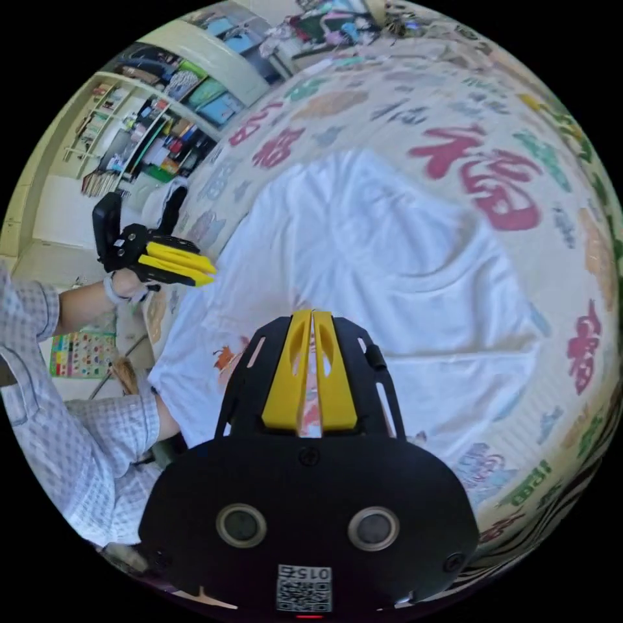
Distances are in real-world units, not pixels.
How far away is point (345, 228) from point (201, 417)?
1.399 ft

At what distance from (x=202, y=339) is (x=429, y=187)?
1.397 feet

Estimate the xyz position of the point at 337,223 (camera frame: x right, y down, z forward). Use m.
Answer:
(0.028, -0.112, 0.203)

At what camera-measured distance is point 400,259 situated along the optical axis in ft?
0.561

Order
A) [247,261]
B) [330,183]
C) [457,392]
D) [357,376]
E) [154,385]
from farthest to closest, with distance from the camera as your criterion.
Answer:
[154,385] > [247,261] > [330,183] > [457,392] > [357,376]

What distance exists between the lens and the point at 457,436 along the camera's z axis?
13.1 cm

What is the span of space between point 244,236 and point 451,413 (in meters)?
0.371

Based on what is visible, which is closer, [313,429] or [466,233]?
[466,233]

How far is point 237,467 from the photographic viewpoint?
0.131 ft

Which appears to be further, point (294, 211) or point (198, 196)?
point (198, 196)

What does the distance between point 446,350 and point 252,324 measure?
0.239 m

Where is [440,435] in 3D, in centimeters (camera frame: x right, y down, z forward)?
(13.4, 12.5, 13.9)

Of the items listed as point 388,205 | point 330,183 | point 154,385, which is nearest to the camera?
point 388,205

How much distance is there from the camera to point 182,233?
0.411m

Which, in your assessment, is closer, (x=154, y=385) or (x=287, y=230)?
(x=287, y=230)

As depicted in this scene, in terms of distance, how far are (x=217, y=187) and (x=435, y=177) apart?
1.539ft

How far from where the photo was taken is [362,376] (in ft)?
0.241

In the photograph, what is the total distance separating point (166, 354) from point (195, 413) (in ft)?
0.638

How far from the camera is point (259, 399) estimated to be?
66 millimetres

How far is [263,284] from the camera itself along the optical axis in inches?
9.64

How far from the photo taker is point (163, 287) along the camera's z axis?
0.439m

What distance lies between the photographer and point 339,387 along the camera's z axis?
7.1 centimetres

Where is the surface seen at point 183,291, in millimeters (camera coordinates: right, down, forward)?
(-302, -58, 361)
